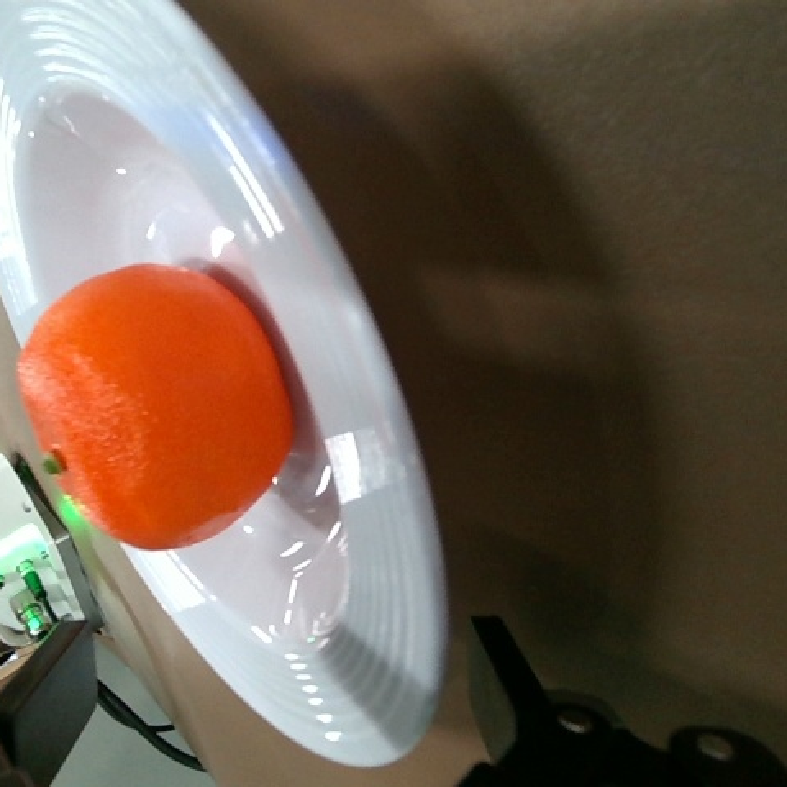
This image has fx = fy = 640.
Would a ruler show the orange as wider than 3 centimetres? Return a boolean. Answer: true
